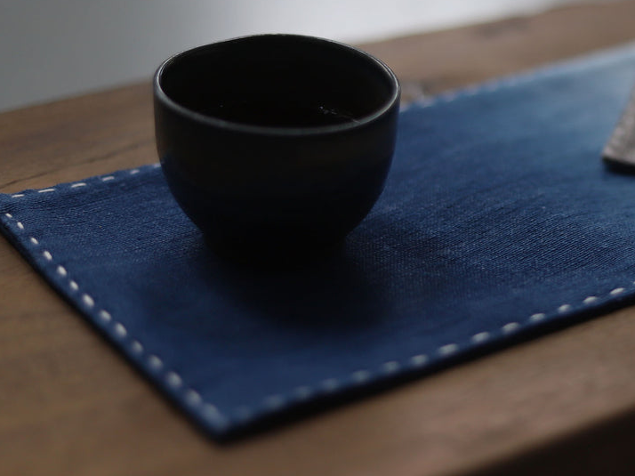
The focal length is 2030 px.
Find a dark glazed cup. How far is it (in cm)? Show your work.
Pixel: (274, 142)
Edge pixels: (158, 145), (395, 138)
Size in pixels = √((395 − 158)² + (145 − 138)²) = 237 px
Physical size ≈ 6.9 cm
Depth = focal length × physical size ÷ size in pixels = 2030 × 6.9 ÷ 237 = 59.1 cm
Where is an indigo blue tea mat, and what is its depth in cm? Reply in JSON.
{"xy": [521, 224], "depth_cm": 64.0}
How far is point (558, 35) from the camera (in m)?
0.793
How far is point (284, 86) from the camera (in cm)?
61.9
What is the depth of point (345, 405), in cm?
55.5
